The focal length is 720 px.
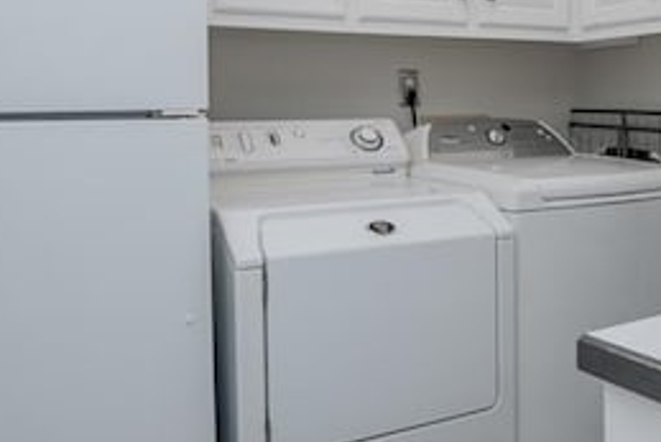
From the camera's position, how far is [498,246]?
1793mm

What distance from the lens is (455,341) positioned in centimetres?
177

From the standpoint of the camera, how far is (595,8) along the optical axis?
7.04 ft

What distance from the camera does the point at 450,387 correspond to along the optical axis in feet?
5.84

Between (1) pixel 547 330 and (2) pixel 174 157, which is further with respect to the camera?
(1) pixel 547 330

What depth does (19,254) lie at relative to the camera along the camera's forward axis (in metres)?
1.47

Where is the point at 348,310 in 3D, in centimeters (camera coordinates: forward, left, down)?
(167, -5, 19)

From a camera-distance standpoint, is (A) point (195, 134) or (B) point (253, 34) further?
(B) point (253, 34)

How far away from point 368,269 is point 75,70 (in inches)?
28.8

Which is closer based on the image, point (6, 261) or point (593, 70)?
point (6, 261)

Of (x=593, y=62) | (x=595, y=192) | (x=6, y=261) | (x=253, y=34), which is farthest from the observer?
(x=593, y=62)

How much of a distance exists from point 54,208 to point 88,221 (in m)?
0.06

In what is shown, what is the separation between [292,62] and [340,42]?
0.18 metres

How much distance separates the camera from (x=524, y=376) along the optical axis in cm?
187

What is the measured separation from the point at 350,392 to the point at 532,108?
1480mm

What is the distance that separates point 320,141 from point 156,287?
2.46ft

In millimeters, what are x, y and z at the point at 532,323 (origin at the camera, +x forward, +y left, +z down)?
(1853, -525, 257)

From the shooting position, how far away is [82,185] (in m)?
1.49

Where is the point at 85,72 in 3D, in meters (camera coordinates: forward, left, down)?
(1.47, 0.46, -0.29)

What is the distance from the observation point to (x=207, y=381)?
163 cm

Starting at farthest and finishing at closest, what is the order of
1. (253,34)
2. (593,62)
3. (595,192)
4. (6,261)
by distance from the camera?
(593,62) > (253,34) > (595,192) > (6,261)

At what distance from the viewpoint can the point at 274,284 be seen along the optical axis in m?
1.61

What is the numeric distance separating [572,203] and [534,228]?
14 cm
